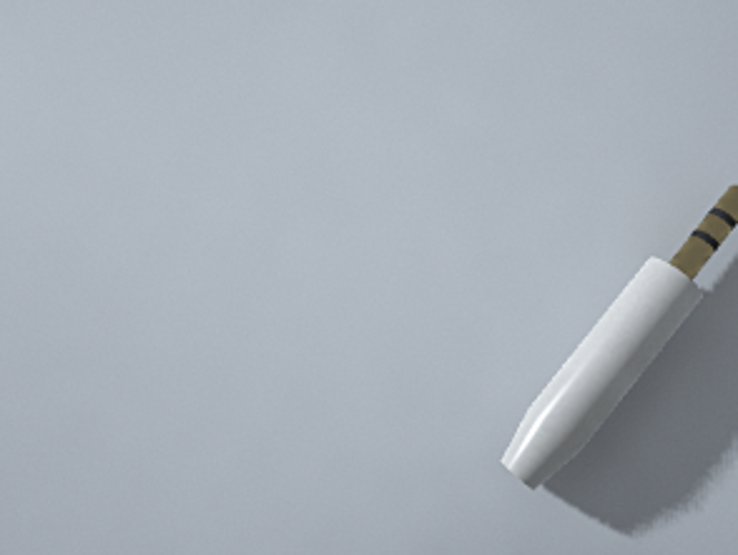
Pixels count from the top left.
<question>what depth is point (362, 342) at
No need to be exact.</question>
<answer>about 102 millimeters</answer>
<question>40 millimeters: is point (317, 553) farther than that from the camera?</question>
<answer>yes</answer>
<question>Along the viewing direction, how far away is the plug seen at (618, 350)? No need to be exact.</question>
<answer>about 88 millimeters</answer>
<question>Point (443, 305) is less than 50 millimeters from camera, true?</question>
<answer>no</answer>
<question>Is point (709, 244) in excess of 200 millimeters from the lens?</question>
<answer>no</answer>
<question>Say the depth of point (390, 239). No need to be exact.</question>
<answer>about 104 millimeters</answer>
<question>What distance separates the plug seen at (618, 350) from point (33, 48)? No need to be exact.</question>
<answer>about 98 millimeters</answer>
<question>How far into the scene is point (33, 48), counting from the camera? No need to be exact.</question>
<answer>about 120 millimeters</answer>
